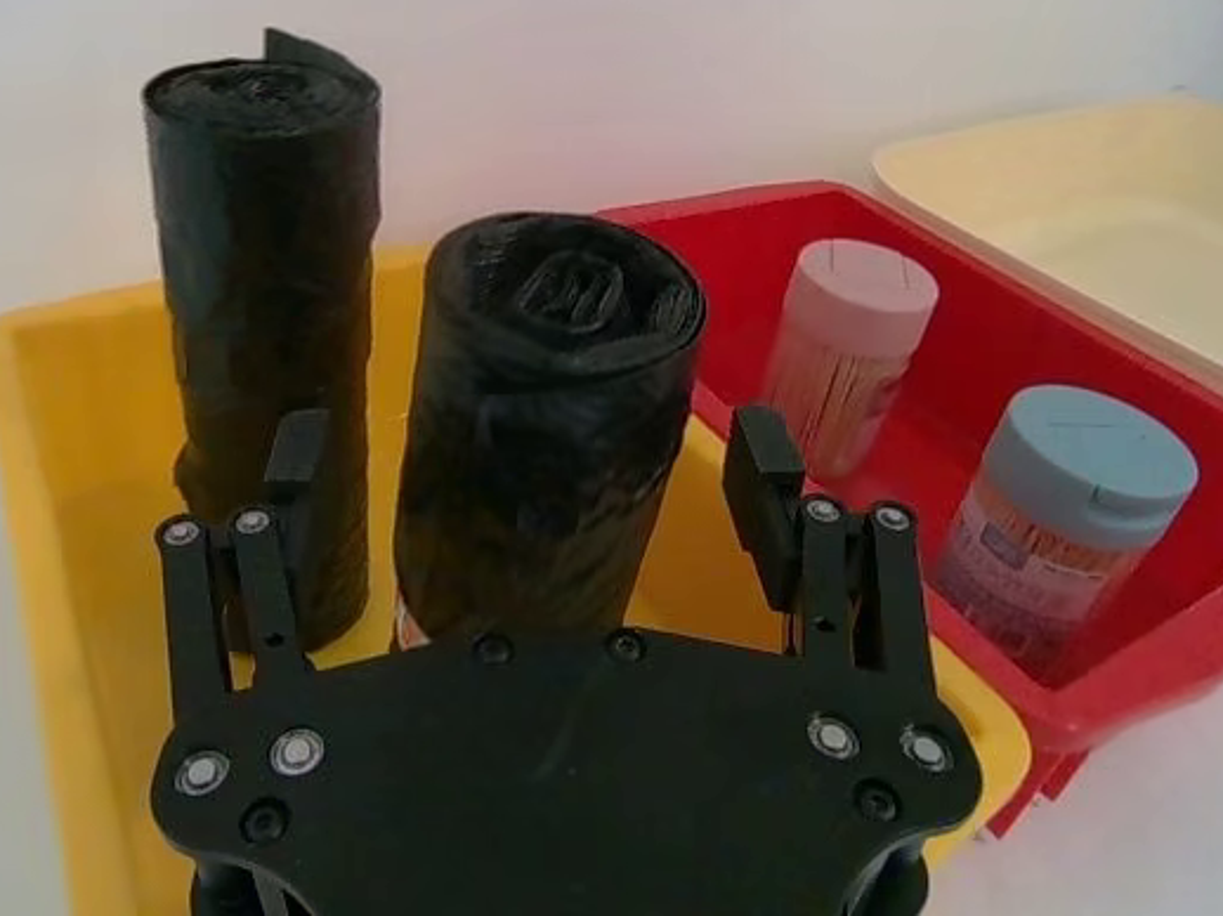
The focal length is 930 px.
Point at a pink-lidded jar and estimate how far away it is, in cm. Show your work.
Location: (860, 301)
Edge pixels: (777, 332), (899, 383)
Size in pixels = sqrt((899 - 777)**2 + (383 - 332)**2) = 132 px
Real size ~ 5.1 cm
Depth = focal length * real size / size in pixels = 930 * 5.1 / 132 = 35.9 cm
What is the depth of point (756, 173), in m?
0.512
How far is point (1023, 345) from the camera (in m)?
0.390
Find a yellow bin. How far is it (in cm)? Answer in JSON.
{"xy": [79, 383], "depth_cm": 32.0}
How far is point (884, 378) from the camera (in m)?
0.364
